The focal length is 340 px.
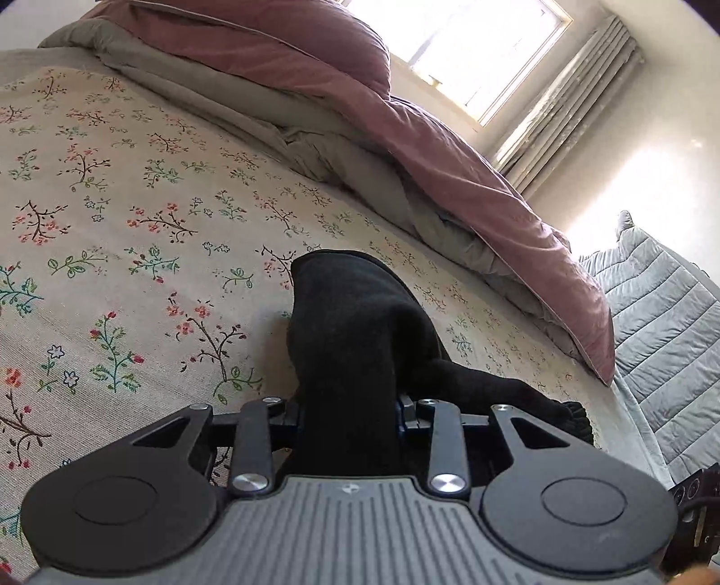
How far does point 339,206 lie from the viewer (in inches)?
18.26

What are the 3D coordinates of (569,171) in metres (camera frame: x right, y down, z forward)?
(1.631, -1.011, 1.949)

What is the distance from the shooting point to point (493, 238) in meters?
0.585

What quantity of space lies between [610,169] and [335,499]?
8.270 ft

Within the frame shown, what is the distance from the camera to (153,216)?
0.761ft

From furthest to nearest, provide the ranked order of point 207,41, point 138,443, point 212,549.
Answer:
point 207,41, point 138,443, point 212,549

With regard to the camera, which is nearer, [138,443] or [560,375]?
[138,443]

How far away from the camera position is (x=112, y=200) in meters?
0.212

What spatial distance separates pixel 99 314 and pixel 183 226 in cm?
11.8

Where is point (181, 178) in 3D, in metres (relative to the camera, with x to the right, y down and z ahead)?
(-0.165, -0.126, 0.282)

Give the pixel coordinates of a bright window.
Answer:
[476, 49]

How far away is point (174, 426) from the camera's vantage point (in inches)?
3.25

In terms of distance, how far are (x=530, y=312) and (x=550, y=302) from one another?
0.060m

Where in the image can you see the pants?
(355, 342)

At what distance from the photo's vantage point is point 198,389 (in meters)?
0.165

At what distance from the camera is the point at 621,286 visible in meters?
1.151

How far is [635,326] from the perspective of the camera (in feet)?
3.268

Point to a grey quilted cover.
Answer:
[660, 324]

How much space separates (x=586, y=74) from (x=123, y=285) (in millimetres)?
2799
